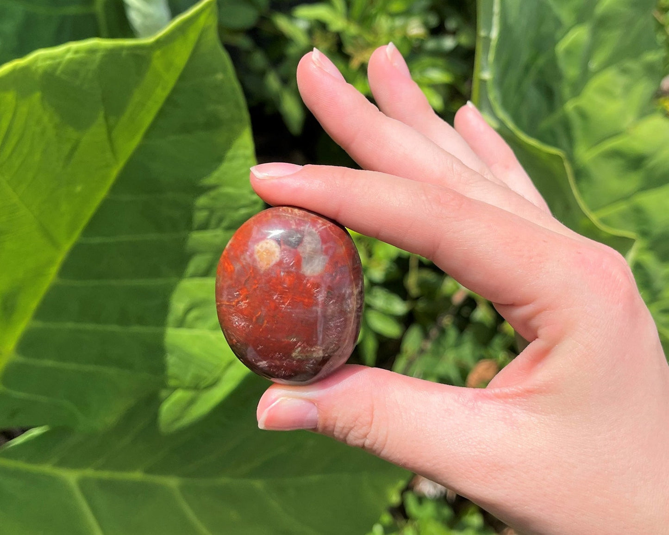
Prompt: The oval polished stone at <291, 295> is how far from the camera? [centimetres]
Response: about 20 cm

Prompt: width of the oval polished stone at <291, 295>? [centimetres]
Response: about 3 cm

